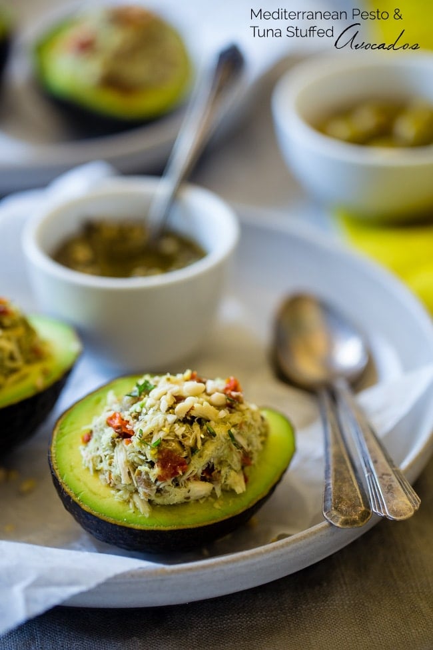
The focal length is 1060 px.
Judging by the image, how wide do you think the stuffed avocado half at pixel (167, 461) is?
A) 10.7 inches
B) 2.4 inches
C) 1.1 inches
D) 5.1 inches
B)
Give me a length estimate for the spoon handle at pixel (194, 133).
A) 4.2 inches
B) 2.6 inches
A)
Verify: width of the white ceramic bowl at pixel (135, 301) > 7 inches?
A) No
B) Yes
A)
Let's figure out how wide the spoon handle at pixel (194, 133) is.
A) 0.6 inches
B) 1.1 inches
A)
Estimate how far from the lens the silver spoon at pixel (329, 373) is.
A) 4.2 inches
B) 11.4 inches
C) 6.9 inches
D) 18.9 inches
D)
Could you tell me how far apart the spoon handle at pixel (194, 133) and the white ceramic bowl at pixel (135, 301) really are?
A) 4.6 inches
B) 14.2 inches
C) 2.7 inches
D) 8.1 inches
A)
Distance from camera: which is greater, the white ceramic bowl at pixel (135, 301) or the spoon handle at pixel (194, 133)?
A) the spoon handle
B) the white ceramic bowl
A)
